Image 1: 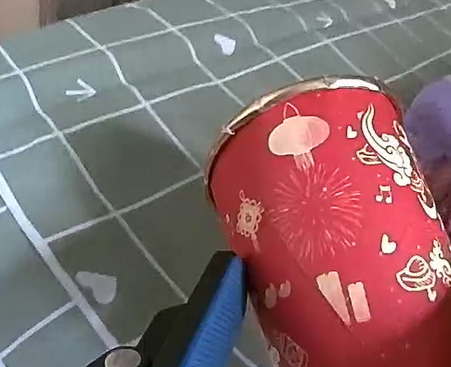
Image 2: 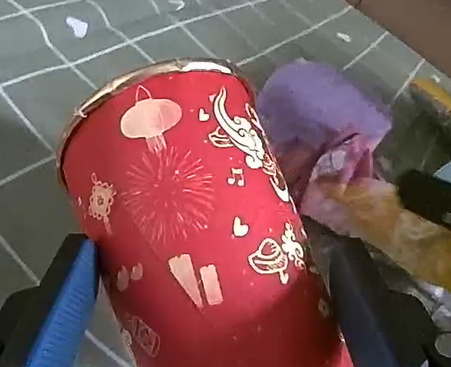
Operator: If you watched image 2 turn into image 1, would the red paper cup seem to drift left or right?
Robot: right
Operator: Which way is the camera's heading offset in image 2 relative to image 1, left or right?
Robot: right
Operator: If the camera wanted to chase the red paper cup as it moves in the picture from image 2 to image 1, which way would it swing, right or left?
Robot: right
